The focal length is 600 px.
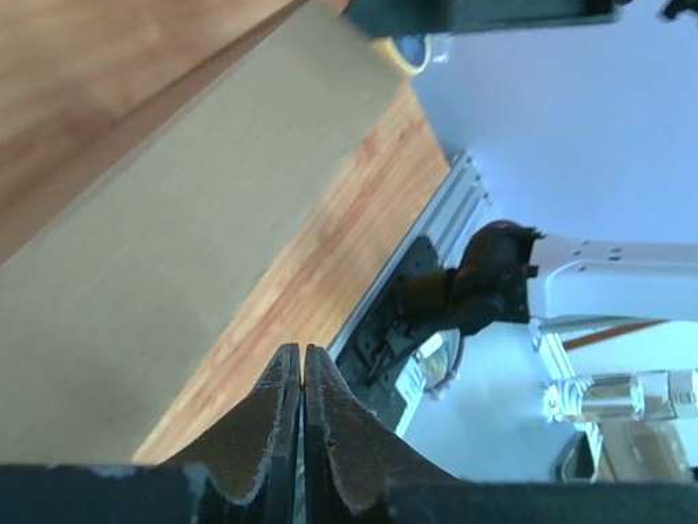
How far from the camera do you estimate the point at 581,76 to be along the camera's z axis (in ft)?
2.416

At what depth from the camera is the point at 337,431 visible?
0.090m

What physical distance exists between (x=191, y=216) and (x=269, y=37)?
0.104 meters

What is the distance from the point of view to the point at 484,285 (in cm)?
53.7

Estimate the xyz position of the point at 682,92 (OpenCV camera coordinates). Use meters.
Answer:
(0.375, -0.190, 0.702)

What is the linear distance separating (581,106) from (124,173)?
2.268ft

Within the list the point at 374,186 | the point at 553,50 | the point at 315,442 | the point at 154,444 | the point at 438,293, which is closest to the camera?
the point at 315,442

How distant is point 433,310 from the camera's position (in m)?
0.590

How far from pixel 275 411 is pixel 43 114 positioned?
339mm

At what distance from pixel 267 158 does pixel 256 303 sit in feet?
0.847

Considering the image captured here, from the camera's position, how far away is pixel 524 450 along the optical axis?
2.664 ft

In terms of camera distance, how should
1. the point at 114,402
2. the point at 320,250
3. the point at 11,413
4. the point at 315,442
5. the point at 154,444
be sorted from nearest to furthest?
the point at 315,442 → the point at 11,413 → the point at 114,402 → the point at 154,444 → the point at 320,250

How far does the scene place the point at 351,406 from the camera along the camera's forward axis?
102mm

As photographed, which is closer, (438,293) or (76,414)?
(76,414)

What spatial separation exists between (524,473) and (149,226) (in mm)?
740

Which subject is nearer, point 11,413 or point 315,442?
point 315,442

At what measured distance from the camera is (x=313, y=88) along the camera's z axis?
0.264 m

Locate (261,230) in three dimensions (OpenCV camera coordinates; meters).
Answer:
(-0.032, -0.011, 0.216)

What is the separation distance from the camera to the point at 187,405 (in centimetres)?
40.1

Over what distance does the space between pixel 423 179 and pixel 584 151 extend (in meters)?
0.218

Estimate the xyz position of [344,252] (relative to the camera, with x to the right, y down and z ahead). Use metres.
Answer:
(-0.006, -0.009, 0.581)

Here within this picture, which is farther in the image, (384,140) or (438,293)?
(384,140)

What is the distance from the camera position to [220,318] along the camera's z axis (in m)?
0.193
